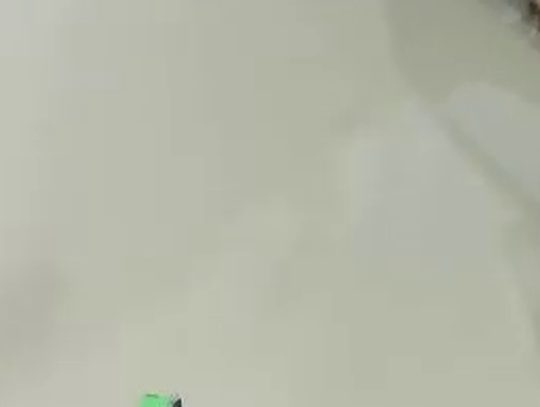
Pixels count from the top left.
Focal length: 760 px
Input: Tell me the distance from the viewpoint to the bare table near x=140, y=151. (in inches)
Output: 17.5 inches
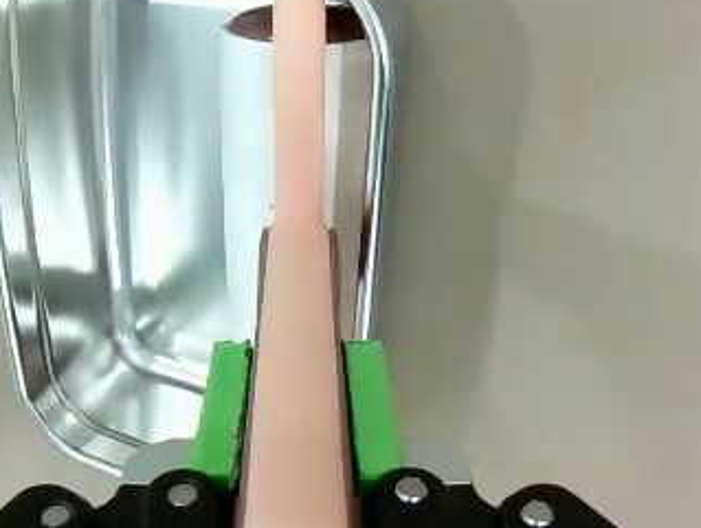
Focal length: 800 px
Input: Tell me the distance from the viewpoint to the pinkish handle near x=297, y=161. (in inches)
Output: 6.5 inches
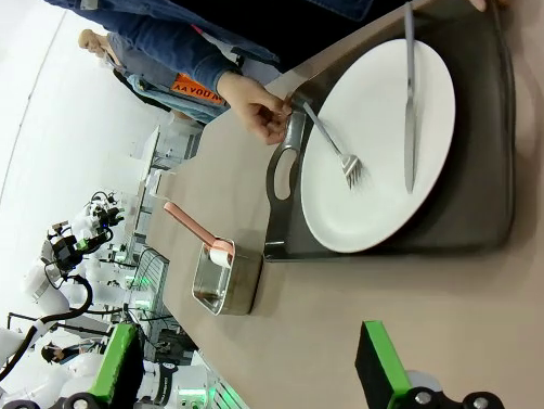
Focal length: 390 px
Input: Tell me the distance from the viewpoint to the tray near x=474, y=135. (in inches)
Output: 12.8 inches
